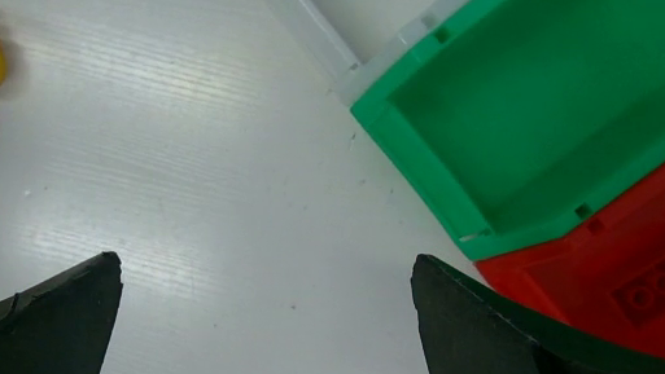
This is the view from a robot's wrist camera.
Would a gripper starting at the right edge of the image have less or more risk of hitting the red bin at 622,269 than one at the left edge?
more
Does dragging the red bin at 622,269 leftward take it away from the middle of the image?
no
